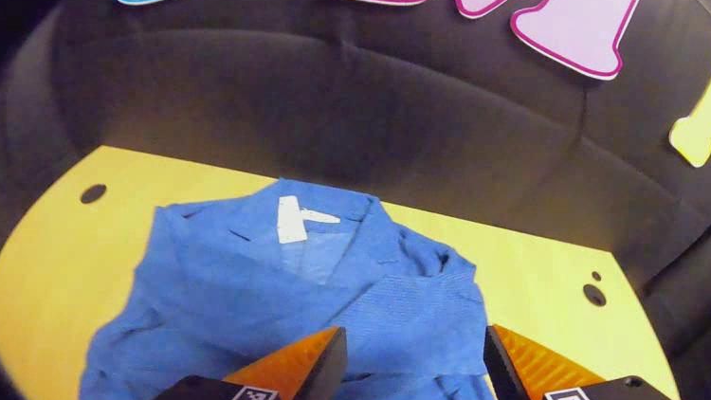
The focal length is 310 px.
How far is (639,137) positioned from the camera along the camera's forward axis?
271mm

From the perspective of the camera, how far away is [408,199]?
1.452 feet

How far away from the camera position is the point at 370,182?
1.435ft

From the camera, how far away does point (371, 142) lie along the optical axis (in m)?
0.391

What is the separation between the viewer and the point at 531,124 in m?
0.313

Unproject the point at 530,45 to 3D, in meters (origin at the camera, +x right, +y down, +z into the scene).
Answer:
(0.169, -0.193, 0.241)

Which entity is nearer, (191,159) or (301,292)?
(301,292)

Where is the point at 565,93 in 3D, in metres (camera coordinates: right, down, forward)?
(0.234, -0.152, 0.272)

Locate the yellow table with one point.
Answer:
[56,260]

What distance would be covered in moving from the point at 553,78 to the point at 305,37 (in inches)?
11.20

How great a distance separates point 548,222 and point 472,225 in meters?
0.133

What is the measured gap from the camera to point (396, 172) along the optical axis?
1.358 ft

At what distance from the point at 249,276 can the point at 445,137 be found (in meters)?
0.302

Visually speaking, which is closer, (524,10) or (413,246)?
(524,10)

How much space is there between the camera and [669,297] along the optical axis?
39.4cm

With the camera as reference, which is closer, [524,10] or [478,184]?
[524,10]

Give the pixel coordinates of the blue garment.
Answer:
(340, 307)

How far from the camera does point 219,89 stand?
35.9 centimetres

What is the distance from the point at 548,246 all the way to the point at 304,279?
39.9cm
